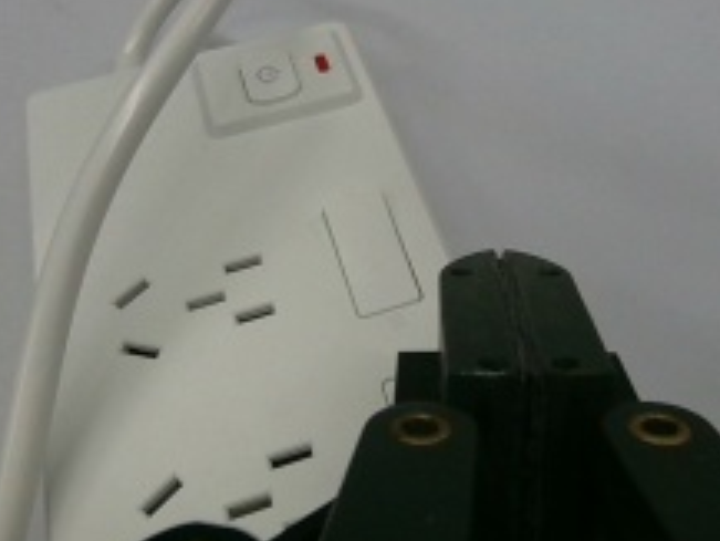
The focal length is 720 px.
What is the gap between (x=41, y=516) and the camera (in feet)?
0.508

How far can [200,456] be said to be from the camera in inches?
5.26

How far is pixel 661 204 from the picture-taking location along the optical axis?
184mm

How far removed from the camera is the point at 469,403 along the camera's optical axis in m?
0.077

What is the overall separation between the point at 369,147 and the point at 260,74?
0.119ft

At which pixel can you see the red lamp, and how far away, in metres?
(323,64), 0.184 metres

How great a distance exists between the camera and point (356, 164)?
167 mm

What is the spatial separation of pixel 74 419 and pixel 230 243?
46 millimetres

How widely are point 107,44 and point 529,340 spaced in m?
0.199

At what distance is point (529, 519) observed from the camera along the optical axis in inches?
3.05

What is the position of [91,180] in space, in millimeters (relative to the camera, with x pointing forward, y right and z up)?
(136, -48, 16)

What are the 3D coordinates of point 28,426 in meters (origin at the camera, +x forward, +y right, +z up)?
(0.127, -0.055, -0.026)

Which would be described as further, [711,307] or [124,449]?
[711,307]

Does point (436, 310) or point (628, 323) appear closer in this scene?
point (436, 310)

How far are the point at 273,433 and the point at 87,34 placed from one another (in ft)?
0.539

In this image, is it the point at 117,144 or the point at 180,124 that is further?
the point at 180,124

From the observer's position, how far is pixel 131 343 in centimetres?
14.8

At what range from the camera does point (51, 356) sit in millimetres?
131
